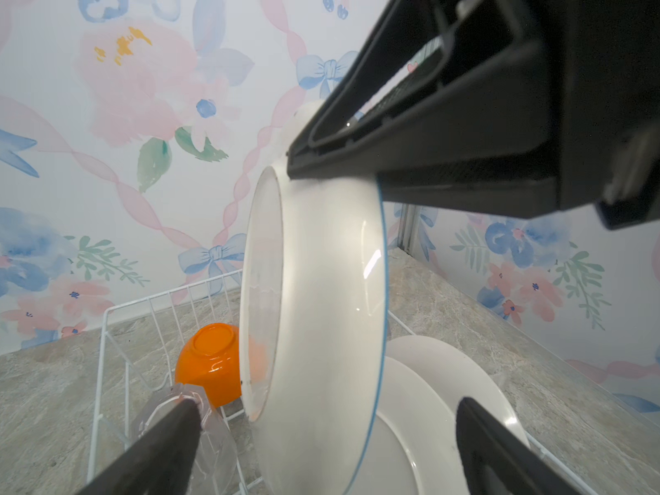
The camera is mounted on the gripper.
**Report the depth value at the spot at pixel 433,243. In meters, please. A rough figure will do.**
Its depth is about 0.74 m.

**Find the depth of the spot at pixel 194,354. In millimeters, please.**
That's 358 mm.

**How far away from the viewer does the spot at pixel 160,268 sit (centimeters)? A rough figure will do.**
Roughly 53 cm from the viewpoint.

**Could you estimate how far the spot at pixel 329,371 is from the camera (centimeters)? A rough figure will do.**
About 9 cm from the camera.

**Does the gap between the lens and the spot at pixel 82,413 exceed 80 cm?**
No.

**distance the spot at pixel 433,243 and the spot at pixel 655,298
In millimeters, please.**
They're about 402 mm apart.

